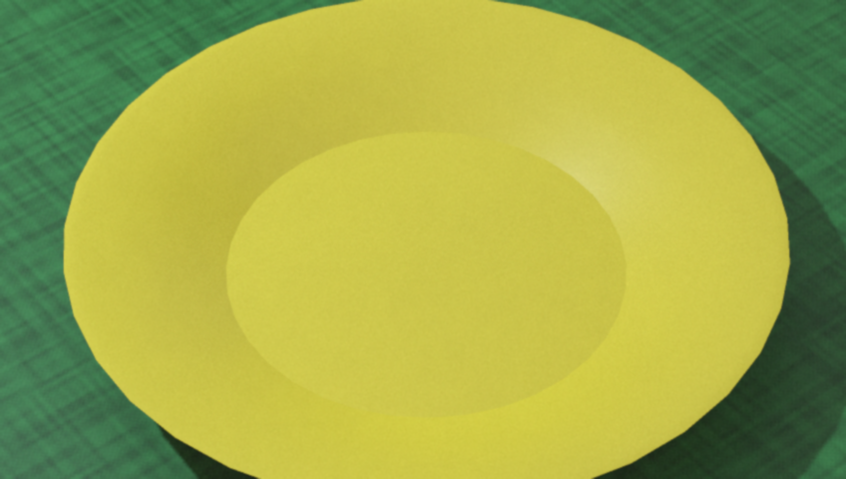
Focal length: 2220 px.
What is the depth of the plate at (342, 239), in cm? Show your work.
Actual span ≈ 16.9 cm
Endpoints: (65, 239), (787, 239)
Span in pixels = 787 − 65 = 722 px
Depth = focal length × actual span ÷ span in pixels = 2220 × 16.9 ÷ 722 = 52.0 cm
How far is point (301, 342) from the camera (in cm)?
51.5
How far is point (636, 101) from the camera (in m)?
0.559
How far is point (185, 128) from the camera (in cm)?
55.2
